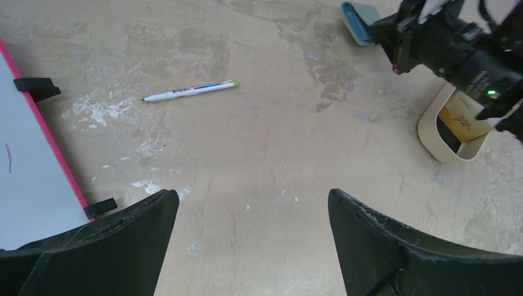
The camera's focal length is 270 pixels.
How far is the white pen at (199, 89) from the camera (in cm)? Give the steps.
True size ~ 12.9 cm
Opposite edges: (142, 100), (237, 83)
Size in pixels = sqrt((237 - 142)**2 + (100 - 83)**2) = 97 px
Depth = focal length * true size / size in pixels = 270 * 12.9 / 97 = 35.9 cm
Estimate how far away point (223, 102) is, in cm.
37.7
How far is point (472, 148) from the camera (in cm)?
45.5
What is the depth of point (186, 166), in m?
0.34
